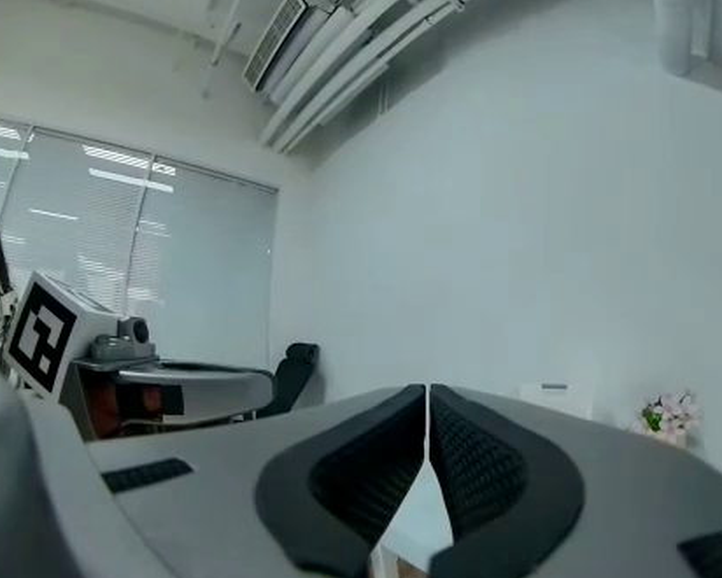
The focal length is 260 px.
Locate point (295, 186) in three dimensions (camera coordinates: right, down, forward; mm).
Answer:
(-629, -917, 2348)

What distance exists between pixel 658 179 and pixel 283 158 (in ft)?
8.56

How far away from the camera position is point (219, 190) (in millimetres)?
1979

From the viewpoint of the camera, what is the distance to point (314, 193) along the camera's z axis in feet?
7.57

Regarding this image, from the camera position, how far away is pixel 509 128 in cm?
86.7

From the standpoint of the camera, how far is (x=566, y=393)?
65.2 cm

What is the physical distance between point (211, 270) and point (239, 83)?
5.530 feet

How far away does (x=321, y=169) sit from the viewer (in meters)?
2.26

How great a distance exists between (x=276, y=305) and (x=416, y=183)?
150.1 centimetres

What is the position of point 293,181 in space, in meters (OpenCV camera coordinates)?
(-0.649, -0.965, 2.340)

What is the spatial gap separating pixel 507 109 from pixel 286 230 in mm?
1926

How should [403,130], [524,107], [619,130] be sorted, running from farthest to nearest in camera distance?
[403,130], [524,107], [619,130]

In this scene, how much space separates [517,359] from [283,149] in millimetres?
2404

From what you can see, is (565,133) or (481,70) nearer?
(565,133)

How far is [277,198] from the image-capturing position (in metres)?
2.27

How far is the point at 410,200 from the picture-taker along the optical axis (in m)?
1.32

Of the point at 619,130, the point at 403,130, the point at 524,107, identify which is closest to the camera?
the point at 619,130

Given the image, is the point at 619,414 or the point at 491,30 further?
the point at 491,30

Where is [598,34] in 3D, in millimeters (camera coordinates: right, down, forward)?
(906, -1036, 485)

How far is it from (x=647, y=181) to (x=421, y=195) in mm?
995

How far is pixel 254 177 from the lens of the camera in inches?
83.67

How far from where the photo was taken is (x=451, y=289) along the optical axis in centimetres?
109.9
